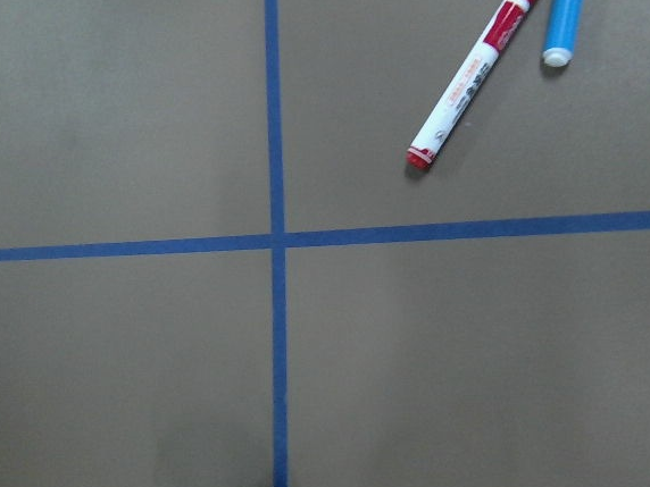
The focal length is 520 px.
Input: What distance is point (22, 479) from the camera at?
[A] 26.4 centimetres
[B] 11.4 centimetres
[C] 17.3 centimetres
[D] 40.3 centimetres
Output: D
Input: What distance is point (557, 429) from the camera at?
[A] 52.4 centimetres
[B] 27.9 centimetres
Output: B
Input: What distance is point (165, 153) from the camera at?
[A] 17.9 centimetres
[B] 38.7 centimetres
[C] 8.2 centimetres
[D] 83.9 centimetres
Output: B
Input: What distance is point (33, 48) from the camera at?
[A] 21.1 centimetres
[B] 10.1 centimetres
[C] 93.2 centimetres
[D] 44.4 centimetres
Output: D
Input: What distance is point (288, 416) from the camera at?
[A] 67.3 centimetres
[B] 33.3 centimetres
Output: B
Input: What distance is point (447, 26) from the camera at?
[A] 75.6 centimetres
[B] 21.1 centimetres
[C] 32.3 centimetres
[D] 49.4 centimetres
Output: C
